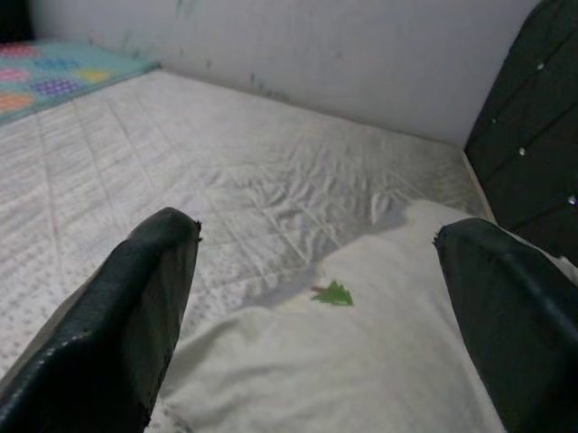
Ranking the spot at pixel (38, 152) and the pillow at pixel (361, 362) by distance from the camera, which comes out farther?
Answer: The spot at pixel (38, 152), I'd say.
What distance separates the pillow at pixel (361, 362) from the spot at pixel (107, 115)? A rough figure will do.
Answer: I'd say 98 cm.
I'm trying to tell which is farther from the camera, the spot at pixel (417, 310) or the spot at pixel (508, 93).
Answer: The more distant is the spot at pixel (508, 93).
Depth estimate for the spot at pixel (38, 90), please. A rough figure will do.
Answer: About 107 cm.
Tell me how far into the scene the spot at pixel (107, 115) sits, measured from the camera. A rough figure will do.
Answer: I'd estimate 103 cm.
